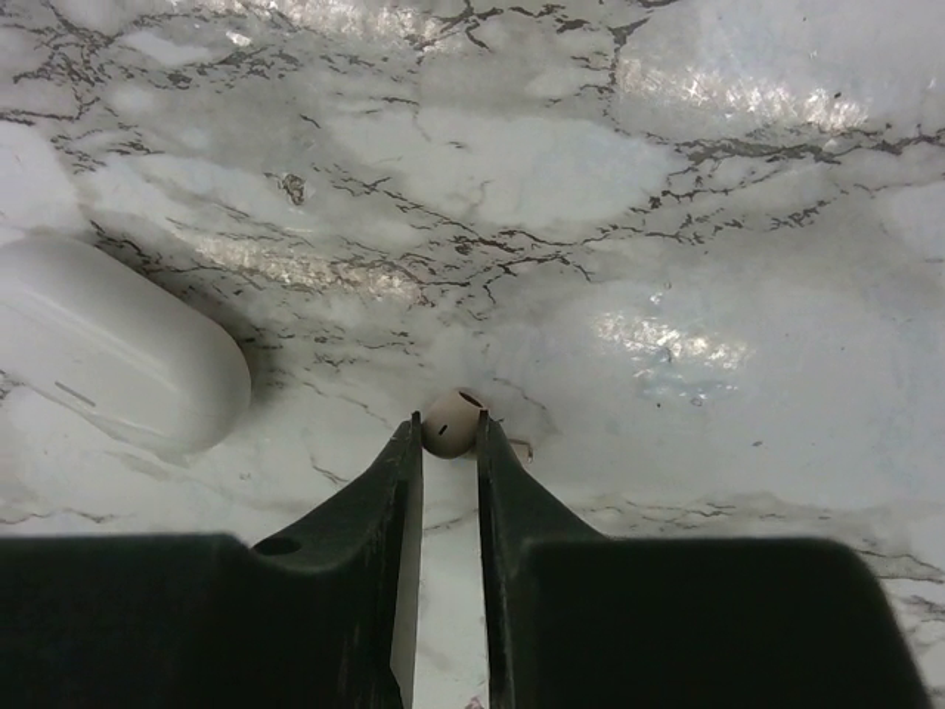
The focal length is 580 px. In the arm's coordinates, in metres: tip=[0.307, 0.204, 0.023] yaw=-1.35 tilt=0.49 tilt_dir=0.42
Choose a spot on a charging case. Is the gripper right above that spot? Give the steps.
Charging case: at (93, 336)
Where the gripper would land: (452, 434)
Gap right in the picture ≈ -0.079 m
Gap up in the picture ≈ 0.031 m
Picture right, in the arm's axes = (cos(yaw), sin(yaw)) = (cos(-1.35), sin(-1.35)) = (0.219, -0.976)
Picture up, in the arm's axes = (-sin(yaw), cos(yaw)) = (0.976, 0.219)
Move = gap right × picture right + gap up × picture up = -0.079 × (0.219, -0.976) + 0.031 × (0.976, 0.219) = (0.013, 0.084) m
Goal = tip + move = (0.307, 0.204) + (0.013, 0.084) = (0.320, 0.288) m
Distance to move = √(0.013² + 0.084²) = 0.085 m
Lined up (within 0.02 m)? 0.085 ≥ 0.02, so no
